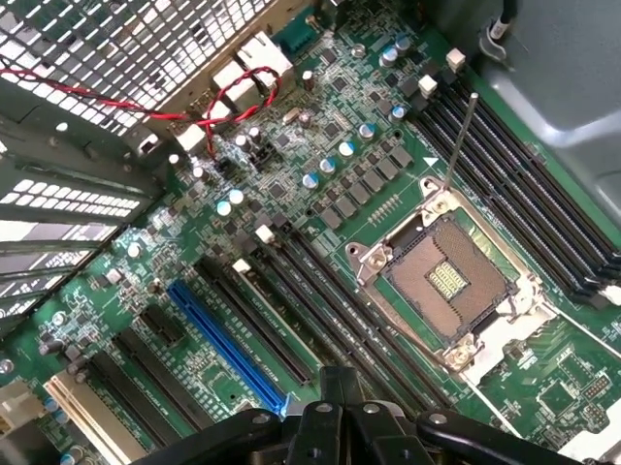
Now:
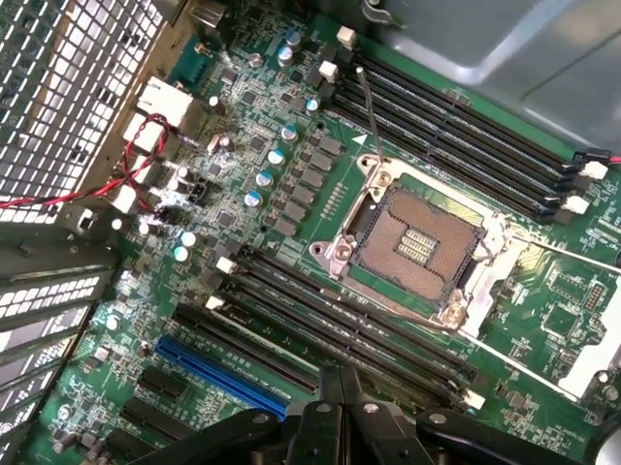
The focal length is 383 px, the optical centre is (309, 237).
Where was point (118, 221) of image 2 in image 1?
[176, 156]
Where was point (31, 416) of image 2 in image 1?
[26, 311]
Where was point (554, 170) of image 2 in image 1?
[602, 254]
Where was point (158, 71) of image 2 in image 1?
[268, 28]
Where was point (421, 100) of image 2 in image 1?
[501, 144]
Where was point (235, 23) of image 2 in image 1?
[351, 9]
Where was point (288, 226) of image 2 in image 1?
[335, 218]
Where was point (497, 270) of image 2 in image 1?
[516, 330]
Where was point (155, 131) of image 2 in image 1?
[247, 83]
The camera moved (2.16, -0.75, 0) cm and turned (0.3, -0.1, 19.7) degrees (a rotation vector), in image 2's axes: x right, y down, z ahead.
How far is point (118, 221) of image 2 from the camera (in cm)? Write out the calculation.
In image 1: (176, 156)
Lens distortion: small
With the camera's turn undone = (176, 156) rotated by (-0.3, 0.1, -19.7) degrees = (158, 207)
Parallax in x = 158 − 118 = 40 px
Pixels from centre = 158 − 309 = -151 px
Depth = (focal length × move right − pixels from centre × move ahead) / parallax = (383 × 2.16 − (-151) × 0) / 40 = (827.28 − 0) / 40 = 827.28 / 40 = 20.7 cm
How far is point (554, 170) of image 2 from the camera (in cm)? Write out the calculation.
In image 1: (602, 254)
Lens distortion: small
With the camera's turn undone = (602, 254) rotated by (-0.3, 0.1, -19.7) degrees = (592, 156)
Parallax in x = 592 − 554 = 38 px
Pixels from centre = 592 − 309 = 283 px
Depth = (focal length × move right − pixels from centre × move ahead) / parallax = (383 × 2.16 − 283 × 0) / 38 = (827.28 − 0) / 38 = 827.28 / 38 = 21.8 cm
